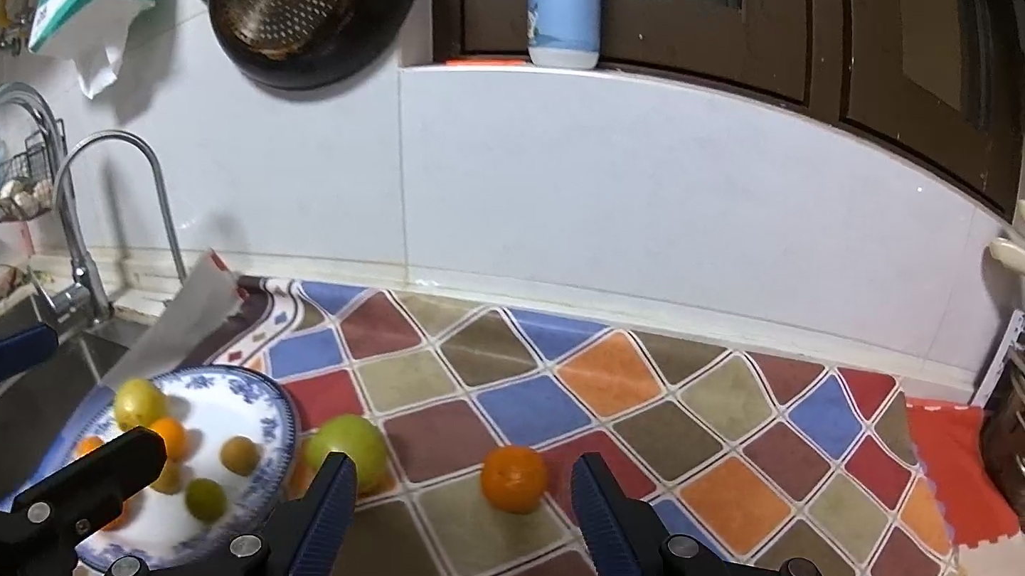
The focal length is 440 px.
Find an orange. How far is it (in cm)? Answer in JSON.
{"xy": [514, 476], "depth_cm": 23.7}
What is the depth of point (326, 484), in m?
0.10
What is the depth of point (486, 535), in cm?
24.0
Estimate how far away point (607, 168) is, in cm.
31.5
